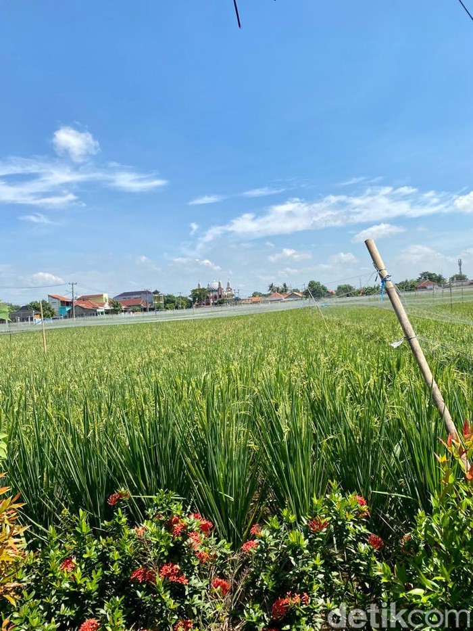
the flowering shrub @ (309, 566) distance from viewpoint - 2.03m.
